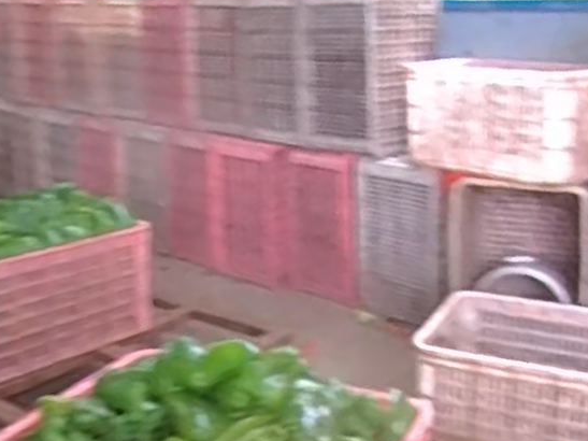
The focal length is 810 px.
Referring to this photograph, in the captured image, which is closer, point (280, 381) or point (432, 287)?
point (280, 381)

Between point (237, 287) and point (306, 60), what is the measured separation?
755mm

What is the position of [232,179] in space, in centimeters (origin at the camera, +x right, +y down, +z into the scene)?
(-18.4, -12.6, 244.4)

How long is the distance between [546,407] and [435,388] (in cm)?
20.5

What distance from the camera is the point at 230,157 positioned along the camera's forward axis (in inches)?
95.56

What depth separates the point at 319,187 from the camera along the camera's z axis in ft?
7.783

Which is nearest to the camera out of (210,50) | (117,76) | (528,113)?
(528,113)

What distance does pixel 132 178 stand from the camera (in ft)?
9.249

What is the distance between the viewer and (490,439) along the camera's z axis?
1488 millimetres

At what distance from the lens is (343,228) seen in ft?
7.218

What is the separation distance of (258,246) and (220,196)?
0.192 metres

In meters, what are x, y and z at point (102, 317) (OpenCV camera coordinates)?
(-0.446, 0.226, 1.940)

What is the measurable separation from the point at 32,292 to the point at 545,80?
1196mm

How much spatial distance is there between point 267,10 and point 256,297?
85.8cm

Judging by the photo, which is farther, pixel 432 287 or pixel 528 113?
pixel 432 287

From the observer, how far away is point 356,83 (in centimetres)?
204.7

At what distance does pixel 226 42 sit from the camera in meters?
2.340

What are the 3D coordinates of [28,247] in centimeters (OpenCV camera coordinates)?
(-57.5, 5.8, 180.4)

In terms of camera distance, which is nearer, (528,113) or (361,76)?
(528,113)

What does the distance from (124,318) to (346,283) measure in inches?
23.74

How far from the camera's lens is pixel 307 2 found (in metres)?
2.056

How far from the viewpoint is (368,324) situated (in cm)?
216.0

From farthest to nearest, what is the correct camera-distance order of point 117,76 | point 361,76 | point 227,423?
point 117,76 → point 361,76 → point 227,423
